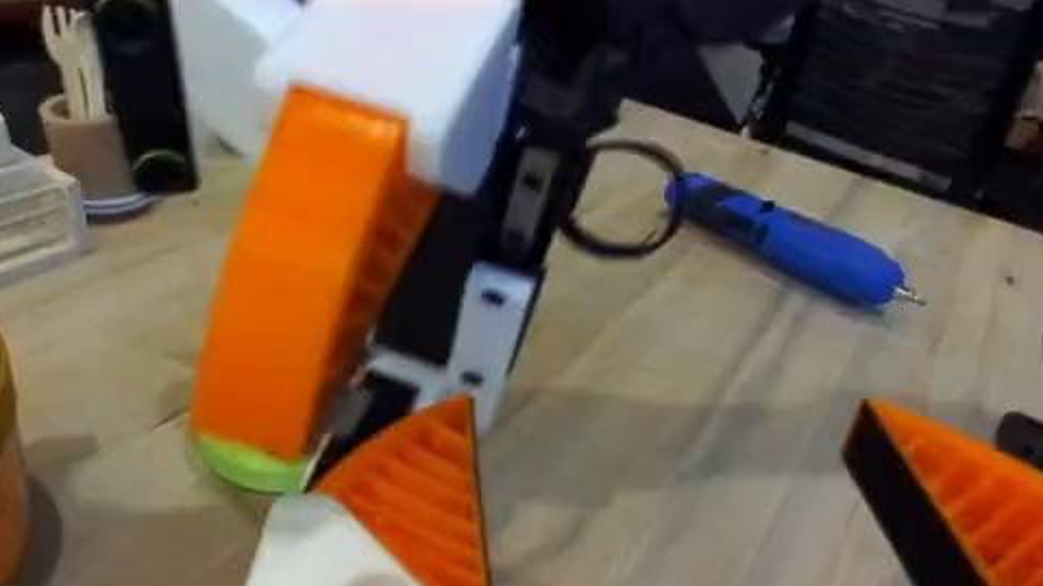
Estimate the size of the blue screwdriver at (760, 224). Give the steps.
Actual span ≈ 21.9 cm
Edges: (673, 181), (920, 304)
Apparent span = √((920 - 673)² + (304 - 181)²) = 276 px
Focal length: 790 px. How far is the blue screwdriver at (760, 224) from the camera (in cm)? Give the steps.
Distance from the camera = focal length × actual span / apparent span = 790 × 21.9 / 276 = 62.7 cm
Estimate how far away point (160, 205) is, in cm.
58.6
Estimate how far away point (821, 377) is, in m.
0.524
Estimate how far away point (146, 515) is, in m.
0.358
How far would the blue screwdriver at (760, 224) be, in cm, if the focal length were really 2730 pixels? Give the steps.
Distance from the camera = focal length × actual span / apparent span = 2730 × 21.9 / 276 = 216.6 cm
